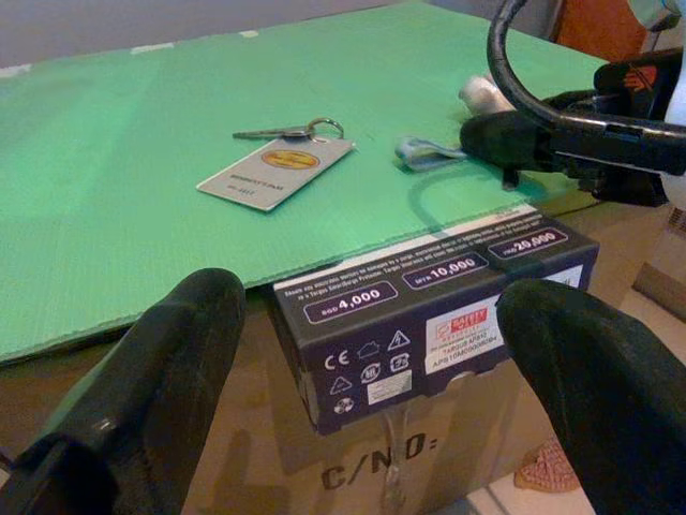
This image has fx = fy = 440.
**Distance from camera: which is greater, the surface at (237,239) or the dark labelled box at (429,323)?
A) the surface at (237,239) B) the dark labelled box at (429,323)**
A

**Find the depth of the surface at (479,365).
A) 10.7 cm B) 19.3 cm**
B

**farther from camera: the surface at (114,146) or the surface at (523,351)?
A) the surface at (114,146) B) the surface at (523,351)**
A

